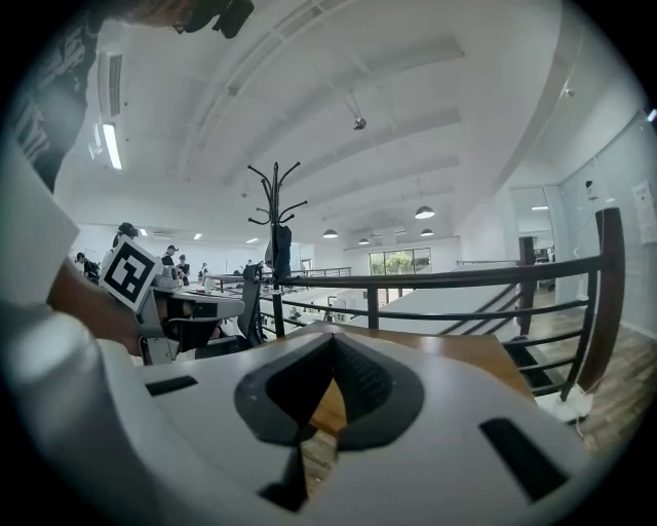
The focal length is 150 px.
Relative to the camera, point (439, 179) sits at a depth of 3.837m.
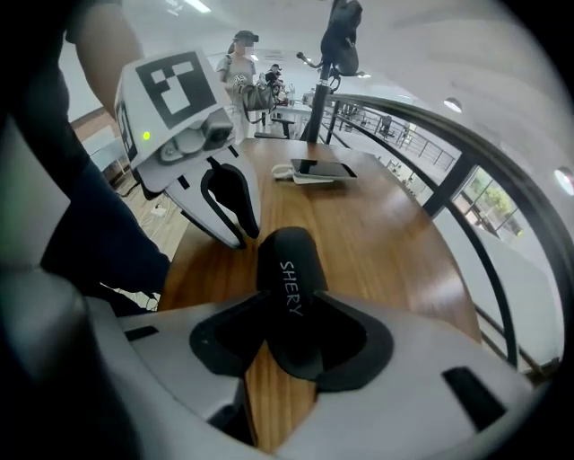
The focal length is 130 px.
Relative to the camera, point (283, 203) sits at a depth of 0.273m.
